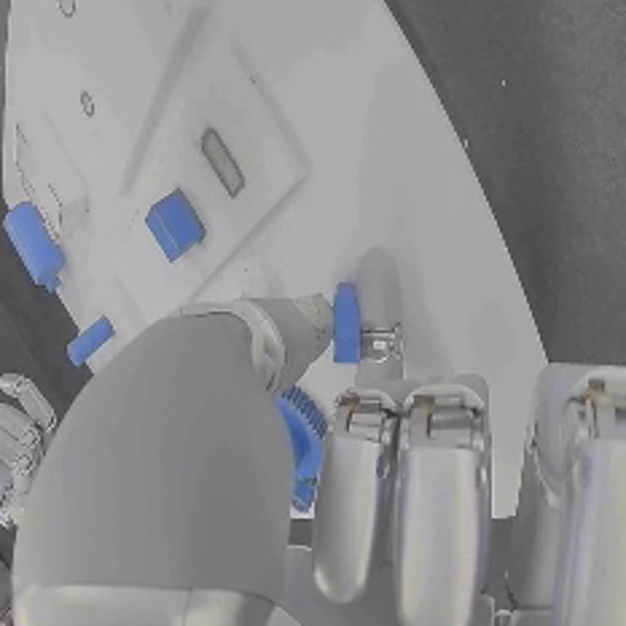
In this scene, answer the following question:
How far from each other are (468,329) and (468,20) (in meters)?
0.087

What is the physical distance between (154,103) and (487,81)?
137 mm

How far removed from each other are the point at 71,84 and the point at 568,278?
257 millimetres

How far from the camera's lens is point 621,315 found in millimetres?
102

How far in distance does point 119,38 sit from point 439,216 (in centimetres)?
15.4

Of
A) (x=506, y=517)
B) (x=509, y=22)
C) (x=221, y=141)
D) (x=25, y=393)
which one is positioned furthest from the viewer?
(x=25, y=393)

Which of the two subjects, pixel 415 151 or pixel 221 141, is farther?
pixel 221 141

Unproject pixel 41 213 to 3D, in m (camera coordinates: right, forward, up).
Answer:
(-0.252, 0.280, 0.079)

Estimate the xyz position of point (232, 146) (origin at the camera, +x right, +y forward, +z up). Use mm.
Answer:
(-32, 138, 54)

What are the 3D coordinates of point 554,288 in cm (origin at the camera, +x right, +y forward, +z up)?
(8.6, 11.3, 0.8)

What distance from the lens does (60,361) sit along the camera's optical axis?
479 millimetres

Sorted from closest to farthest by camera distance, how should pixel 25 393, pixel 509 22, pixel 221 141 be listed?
pixel 509 22 < pixel 221 141 < pixel 25 393

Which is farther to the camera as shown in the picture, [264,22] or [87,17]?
[87,17]

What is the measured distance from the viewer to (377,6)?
0.099 m

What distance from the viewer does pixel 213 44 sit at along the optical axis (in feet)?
0.422

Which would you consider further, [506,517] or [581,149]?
[506,517]

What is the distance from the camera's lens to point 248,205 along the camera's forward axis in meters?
0.147

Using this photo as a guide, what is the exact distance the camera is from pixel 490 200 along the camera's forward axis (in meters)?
0.114

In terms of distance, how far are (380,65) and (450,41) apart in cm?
2.3

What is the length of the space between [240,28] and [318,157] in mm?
50

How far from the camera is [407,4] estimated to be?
9.9cm

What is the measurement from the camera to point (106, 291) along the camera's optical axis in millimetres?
246

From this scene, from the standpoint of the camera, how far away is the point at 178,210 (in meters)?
0.158
